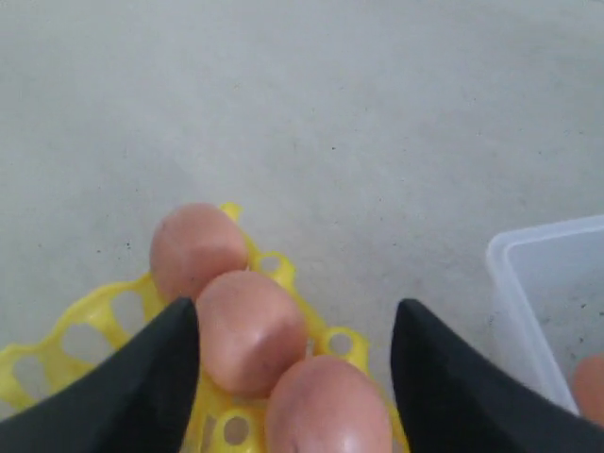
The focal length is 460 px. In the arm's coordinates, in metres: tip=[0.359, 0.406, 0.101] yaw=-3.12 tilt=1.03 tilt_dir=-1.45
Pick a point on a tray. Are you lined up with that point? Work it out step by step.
Tray: at (95, 312)
Where the gripper would land if lowered straight down: (315, 378)
Offset right in the picture ≈ -0.108 m
Offset up in the picture ≈ 0.048 m
Picture right, in the arm's axes = (cos(yaw), sin(yaw)) = (cos(-3.12), sin(-3.12)) = (-1.000, -0.022)
Picture up, in the arm's axes = (-sin(yaw), cos(yaw)) = (0.022, -1.000)
Move = offset right * picture right + offset up * picture up = -0.108 * (-1.000, -0.022) + 0.048 * (0.022, -1.000) = (0.109, -0.046) m
New position = tip + move = (0.359, 0.406) + (0.109, -0.046) = (0.468, 0.360) m
Distance to move = sqrt(0.109^2 + (-0.046)^2) = 0.118 m
Lined up (within 0.02 m)? 0.118 >= 0.02, so no
